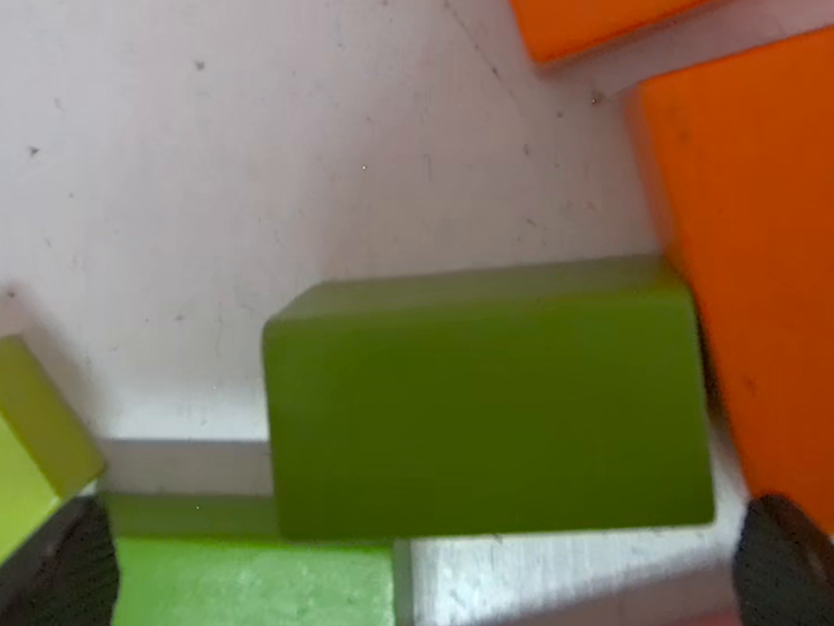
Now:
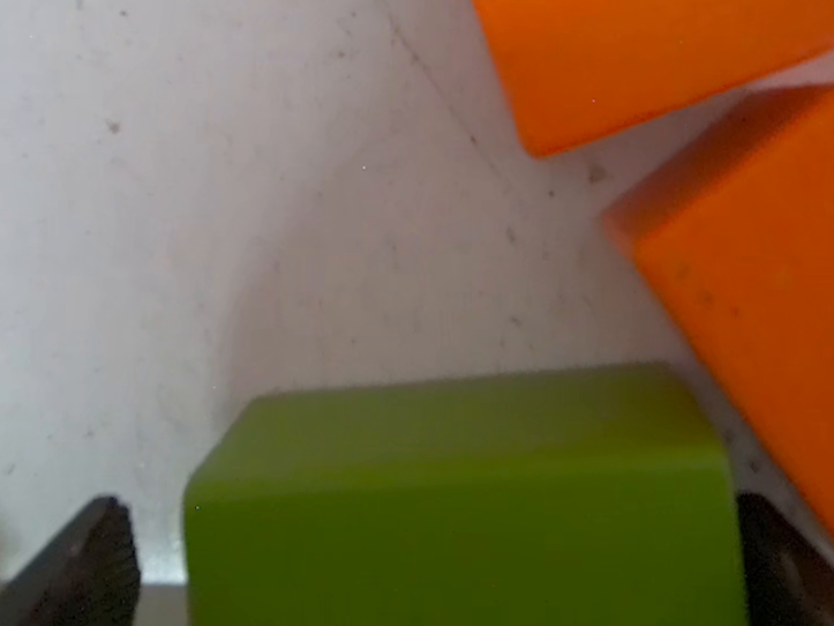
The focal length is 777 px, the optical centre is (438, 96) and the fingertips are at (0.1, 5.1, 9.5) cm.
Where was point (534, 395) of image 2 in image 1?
[544, 276]
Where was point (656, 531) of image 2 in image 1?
[635, 359]
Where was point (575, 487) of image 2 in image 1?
[571, 325]
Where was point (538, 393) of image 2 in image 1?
[547, 275]
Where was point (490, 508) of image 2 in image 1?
[503, 343]
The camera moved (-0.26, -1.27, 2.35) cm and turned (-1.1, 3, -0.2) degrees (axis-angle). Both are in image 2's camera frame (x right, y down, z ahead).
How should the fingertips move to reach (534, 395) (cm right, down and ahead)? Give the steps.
Same point in image 1: (544, 276)
Lens distortion: small
With the camera's turn undone = (544, 276) rotated by (1.1, -3, 0.2) degrees = (502, 260)
Parallax in y = 260 - 395 = -135 px
Pixels from centre = 260 - 96 = 164 px
Depth = (focal length * move down - pixels from centre * move ahead) / parallax = (777 * (-1.27) - 164 * 2.35) / (-135) = (-986.79 - 385.4) / (-135) = -1372.19 / (-135) = 10.2 cm
Right of the camera ~ 1.3 cm
Down from the camera ~ 3.6 cm
Offset = (right, down, depth) - fingertips = (1.3, 3.6, 10.2) - (0.1, 5.1, 9.5) = (1.2, -1.5, 0.7) cm
Between the fingers? maybe
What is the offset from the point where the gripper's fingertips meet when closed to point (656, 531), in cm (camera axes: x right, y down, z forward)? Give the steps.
Same point in image 1: (635, 359)
Lens distortion: small
With the camera's turn undone = (635, 359) rotated by (1.1, -3, 0.2) degrees = (590, 340)
Parallax in y = 340 - 531 = -191 px
Pixels from centre = 340 - 96 = 244 px
Depth = (focal length * move down - pixels from centre * move ahead) / parallax = (777 * (-1.27) - 244 * 2.35) / (-191) = (-986.79 - 573.4) / (-191) = -1560.19 / (-191) = 8.2 cm
Right of the camera ~ 2.3 cm
Down from the camera ~ 4.3 cm
Offset = (right, down, depth) - fingertips = (2.3, 4.3, 8.2) - (0.1, 5.1, 9.5) = (2.2, -0.8, -1.3) cm
Between the fingers? maybe
